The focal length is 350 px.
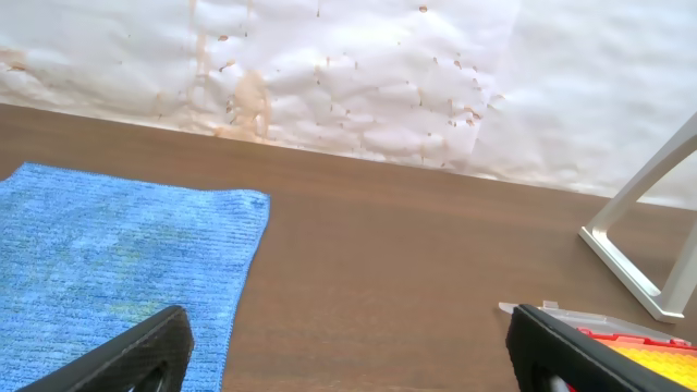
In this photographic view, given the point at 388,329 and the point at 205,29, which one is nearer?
the point at 388,329

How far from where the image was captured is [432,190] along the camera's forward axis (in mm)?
569

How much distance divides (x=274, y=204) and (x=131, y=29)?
36.0 centimetres

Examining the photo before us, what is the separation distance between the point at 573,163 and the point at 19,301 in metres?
0.789

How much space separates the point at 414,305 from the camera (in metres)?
0.343

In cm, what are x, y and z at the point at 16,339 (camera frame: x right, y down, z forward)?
(-22.7, 10.0, 24.6)

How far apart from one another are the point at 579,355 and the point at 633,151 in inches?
30.05

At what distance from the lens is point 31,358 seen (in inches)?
9.30

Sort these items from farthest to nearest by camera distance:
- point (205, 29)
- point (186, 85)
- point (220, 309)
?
point (186, 85)
point (205, 29)
point (220, 309)

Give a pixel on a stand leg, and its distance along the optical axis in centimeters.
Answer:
(630, 268), 44.2 centimeters

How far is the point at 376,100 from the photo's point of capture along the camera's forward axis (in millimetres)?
586

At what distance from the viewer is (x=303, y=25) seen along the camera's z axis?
0.534m

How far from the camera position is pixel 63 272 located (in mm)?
301

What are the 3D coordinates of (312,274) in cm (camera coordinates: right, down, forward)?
(-2.9, 7.8, 35.5)

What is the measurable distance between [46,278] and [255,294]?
17.3cm

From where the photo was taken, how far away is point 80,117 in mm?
576

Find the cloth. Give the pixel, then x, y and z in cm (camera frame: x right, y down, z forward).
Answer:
(98,261), at (-22.0, 5.9, 31.8)

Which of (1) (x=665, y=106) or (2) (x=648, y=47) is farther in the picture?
(1) (x=665, y=106)

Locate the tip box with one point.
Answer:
[609, 333]

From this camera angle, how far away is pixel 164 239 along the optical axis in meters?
0.360
